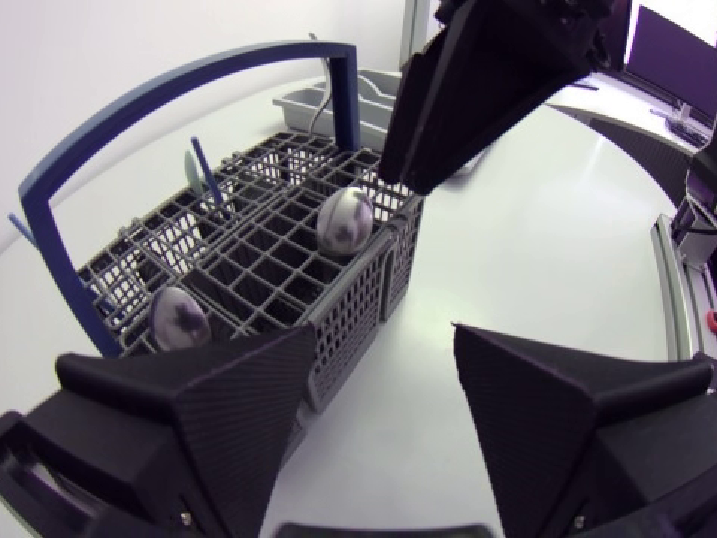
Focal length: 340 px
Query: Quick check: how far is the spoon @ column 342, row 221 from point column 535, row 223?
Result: I get 32.4 centimeters.
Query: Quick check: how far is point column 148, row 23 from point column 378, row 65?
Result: I get 94.5 centimeters.
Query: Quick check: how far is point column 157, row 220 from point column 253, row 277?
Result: I get 9.9 centimeters.
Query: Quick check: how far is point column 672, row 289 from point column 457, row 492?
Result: I get 34.9 centimeters.
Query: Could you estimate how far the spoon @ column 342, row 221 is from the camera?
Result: 16.9 centimeters, roughly.
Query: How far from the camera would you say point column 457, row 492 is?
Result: It's about 18.9 centimeters away.
